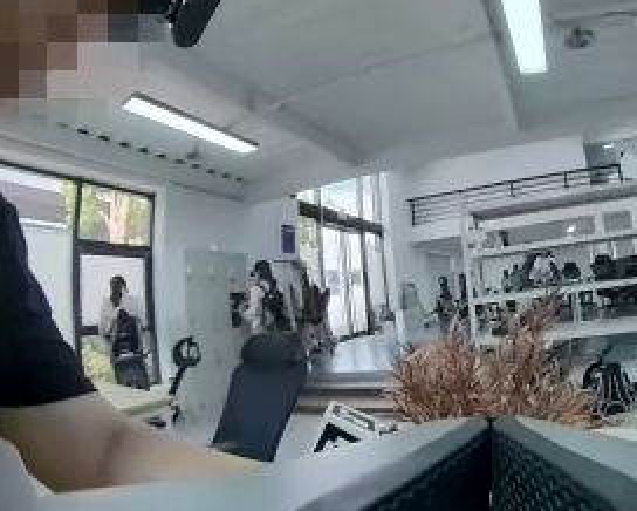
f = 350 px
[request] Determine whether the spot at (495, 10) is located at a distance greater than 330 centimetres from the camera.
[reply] no
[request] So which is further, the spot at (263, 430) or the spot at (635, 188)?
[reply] I'd go with the spot at (635, 188).
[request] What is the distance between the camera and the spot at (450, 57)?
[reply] Somewhere near 237 centimetres.
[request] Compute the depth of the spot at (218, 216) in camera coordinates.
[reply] Roughly 511 centimetres from the viewpoint.
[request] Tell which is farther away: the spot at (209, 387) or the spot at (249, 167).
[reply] The spot at (249, 167).
